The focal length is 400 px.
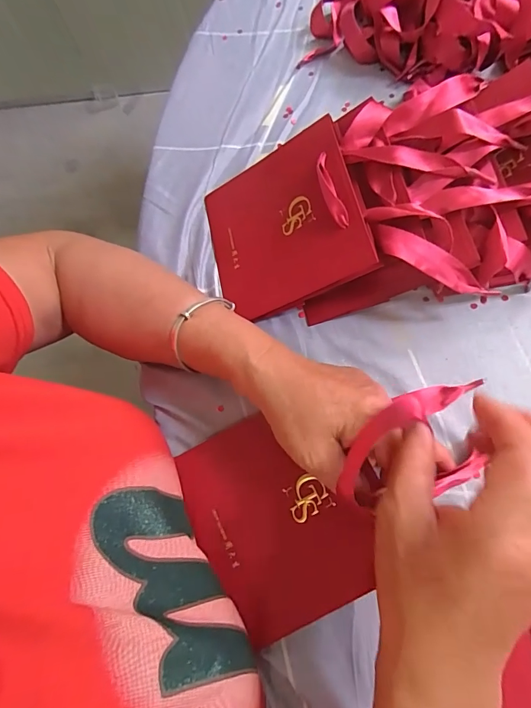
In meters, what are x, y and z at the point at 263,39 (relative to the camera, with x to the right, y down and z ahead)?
(-0.003, -0.361, 0.435)

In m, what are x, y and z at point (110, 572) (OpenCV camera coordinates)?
(-0.081, 0.114, 0.218)

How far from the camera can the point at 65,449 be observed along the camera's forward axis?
230 mm

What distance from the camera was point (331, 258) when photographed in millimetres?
294

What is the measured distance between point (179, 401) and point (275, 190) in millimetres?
195

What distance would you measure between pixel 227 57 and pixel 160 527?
1.561ft

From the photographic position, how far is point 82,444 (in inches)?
9.42

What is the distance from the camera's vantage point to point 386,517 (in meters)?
0.195

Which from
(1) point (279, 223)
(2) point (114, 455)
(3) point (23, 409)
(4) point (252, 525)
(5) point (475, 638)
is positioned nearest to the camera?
(5) point (475, 638)

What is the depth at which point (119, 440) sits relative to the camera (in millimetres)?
260

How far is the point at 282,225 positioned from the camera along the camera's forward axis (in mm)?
324

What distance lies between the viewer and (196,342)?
27.5 cm

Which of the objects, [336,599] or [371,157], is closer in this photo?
[336,599]

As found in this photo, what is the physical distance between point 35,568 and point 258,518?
0.146 meters

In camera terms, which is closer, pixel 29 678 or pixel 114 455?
pixel 29 678

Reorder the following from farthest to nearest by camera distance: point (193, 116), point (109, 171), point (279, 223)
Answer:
1. point (109, 171)
2. point (193, 116)
3. point (279, 223)

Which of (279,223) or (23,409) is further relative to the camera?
(279,223)

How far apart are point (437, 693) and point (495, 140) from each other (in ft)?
1.078

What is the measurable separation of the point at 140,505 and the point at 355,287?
217 mm

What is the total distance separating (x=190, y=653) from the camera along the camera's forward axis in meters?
0.215

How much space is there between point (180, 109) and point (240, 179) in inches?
5.20

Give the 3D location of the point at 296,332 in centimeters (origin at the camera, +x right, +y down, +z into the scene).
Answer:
(2.7, -1.8, 33.4)

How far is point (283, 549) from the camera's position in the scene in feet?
0.929
